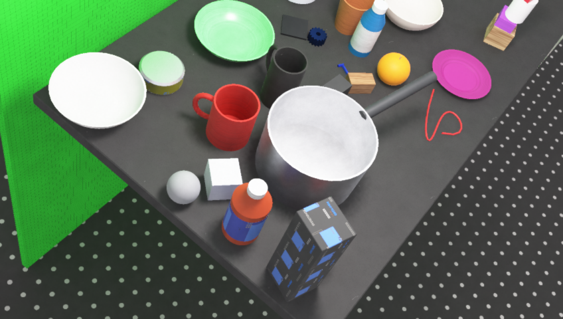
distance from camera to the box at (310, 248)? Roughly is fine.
Approximately 3 feet

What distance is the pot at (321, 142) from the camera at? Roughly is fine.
Approximately 4 feet

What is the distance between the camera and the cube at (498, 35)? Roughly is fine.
Approximately 5 feet

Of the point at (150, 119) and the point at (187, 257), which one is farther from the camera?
The point at (187, 257)

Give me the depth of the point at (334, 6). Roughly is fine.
Approximately 5 feet

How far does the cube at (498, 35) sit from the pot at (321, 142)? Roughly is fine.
Approximately 2 feet

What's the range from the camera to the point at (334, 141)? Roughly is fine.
Approximately 4 feet

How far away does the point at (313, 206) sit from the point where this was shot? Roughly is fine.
Approximately 3 feet

